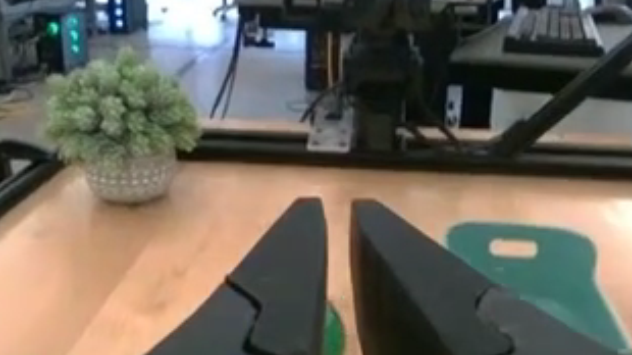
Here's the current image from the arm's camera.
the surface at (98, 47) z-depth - 5387 millimetres.
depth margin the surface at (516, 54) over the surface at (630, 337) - 640 millimetres.
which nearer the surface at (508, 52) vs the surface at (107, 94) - The surface at (107, 94).
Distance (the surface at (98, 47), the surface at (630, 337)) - 5454 millimetres.
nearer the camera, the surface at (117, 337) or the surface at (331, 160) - The surface at (117, 337).
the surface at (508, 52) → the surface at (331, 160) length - 495 millimetres.
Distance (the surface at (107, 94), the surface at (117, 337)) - 251 millimetres.
